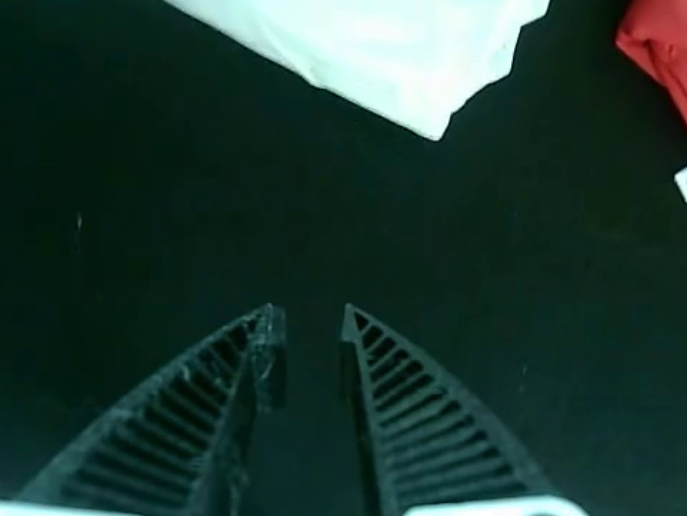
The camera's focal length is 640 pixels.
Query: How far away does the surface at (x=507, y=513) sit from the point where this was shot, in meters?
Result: 0.080 meters
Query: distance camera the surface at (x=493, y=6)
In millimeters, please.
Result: 286 millimeters
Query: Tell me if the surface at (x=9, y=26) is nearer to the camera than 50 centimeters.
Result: Yes
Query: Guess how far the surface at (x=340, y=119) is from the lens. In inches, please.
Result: 11.2 inches
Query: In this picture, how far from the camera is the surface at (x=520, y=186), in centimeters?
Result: 29.5 centimeters
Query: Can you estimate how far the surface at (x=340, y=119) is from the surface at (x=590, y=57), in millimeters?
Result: 117 millimeters
